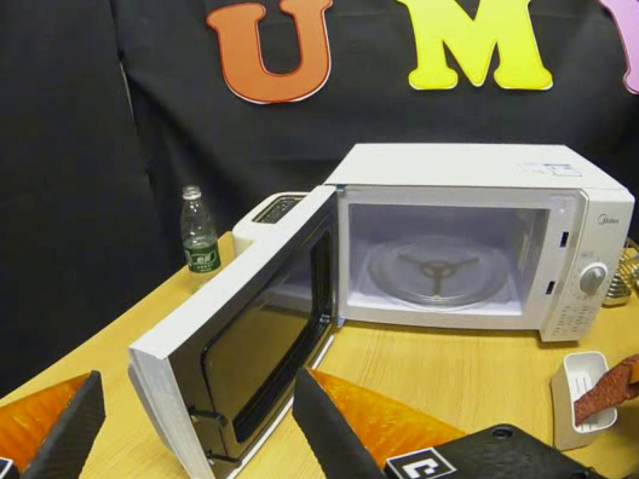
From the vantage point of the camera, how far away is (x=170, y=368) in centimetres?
20.5

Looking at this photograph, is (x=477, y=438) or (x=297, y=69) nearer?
(x=477, y=438)

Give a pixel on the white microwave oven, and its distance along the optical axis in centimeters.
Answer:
(478, 240), 68.2 centimeters

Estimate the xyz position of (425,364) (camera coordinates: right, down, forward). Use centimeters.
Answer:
(14.7, 18.3, 47.4)

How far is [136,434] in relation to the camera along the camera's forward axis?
35.9 centimetres

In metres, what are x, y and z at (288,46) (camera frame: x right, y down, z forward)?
(-0.044, -0.480, 0.758)

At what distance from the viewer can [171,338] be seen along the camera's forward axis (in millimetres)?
216

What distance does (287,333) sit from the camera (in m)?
0.41

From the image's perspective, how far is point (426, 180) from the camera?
45.7 cm

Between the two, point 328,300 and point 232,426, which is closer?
point 232,426

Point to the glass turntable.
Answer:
(436, 270)

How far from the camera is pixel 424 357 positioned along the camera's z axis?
19.17 inches

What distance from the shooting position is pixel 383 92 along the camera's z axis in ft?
2.55

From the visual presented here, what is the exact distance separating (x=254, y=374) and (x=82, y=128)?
777 millimetres

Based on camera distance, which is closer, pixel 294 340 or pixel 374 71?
pixel 294 340

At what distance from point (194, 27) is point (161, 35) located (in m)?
0.09

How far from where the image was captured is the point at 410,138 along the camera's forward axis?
80.9 cm

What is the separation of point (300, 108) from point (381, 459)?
827mm

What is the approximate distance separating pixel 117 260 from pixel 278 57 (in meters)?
0.70
